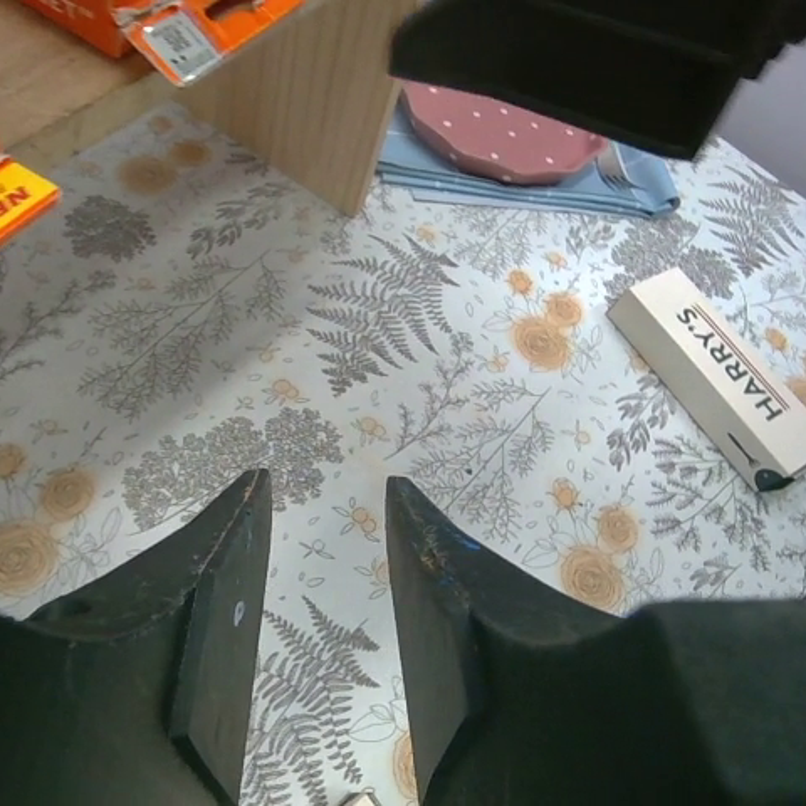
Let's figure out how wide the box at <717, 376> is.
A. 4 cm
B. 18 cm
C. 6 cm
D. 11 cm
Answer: C.
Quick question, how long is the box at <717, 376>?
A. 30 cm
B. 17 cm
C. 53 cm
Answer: B.
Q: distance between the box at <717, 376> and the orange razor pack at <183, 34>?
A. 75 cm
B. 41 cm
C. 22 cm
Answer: B.
